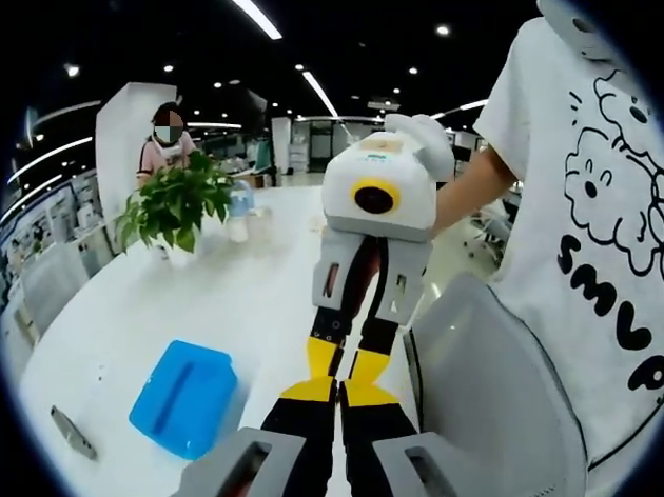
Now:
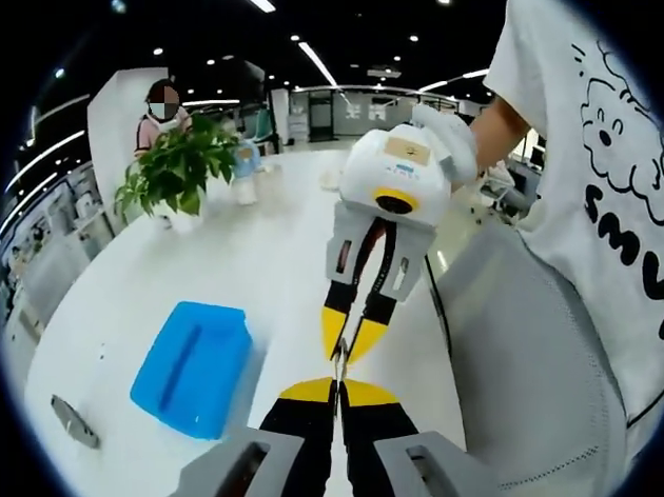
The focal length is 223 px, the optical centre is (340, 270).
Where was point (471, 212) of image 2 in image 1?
[464, 245]
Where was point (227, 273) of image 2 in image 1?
[217, 313]
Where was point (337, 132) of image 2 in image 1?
hidden
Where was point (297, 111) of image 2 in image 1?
[298, 140]
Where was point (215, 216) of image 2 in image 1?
[209, 253]
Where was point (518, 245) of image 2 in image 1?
[486, 297]
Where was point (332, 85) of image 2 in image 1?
[333, 116]
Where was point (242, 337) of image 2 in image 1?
[229, 378]
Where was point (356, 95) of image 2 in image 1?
[357, 126]
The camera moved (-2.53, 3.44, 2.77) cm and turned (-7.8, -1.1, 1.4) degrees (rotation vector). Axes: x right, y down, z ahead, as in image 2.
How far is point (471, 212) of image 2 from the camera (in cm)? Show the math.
Match in image 1: (464, 245)
Lens distortion: too large to triangulate
Depth ≈ 247.6 cm
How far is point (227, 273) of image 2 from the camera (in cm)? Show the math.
Match in image 1: (217, 313)
Lens distortion: too large to triangulate
Depth ≈ 39.4 cm
